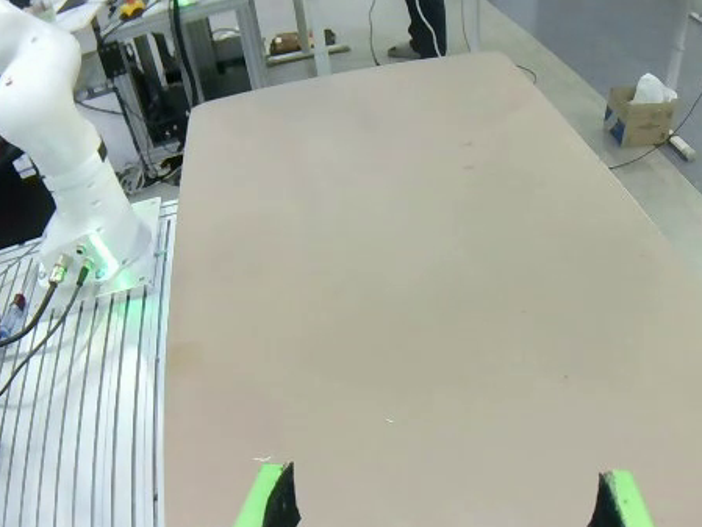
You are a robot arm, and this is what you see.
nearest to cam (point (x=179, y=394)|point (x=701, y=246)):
point (x=179, y=394)
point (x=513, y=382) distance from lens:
507mm
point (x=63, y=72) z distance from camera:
731mm
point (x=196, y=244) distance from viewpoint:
723mm
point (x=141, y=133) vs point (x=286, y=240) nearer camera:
point (x=286, y=240)
